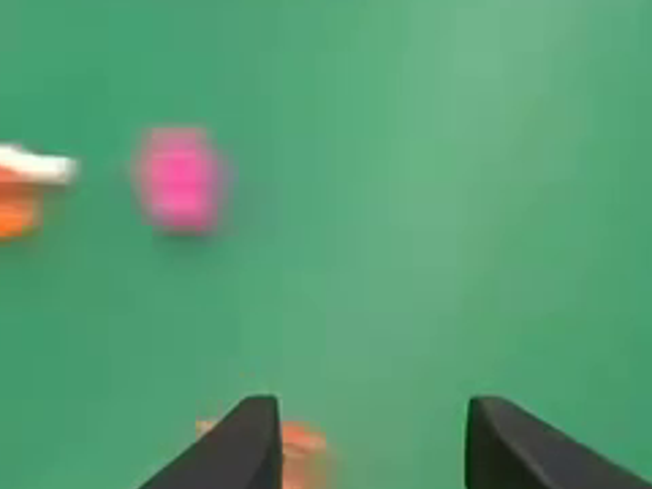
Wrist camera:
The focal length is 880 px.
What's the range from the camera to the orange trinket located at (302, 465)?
Roughly 8.2 in
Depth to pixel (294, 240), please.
Roughly 9.9 in
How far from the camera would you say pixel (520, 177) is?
Roughly 10.5 in
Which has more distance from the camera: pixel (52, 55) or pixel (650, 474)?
Pixel (52, 55)
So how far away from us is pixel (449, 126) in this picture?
Roughly 11.0 in
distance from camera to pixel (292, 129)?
Roughly 10.8 in
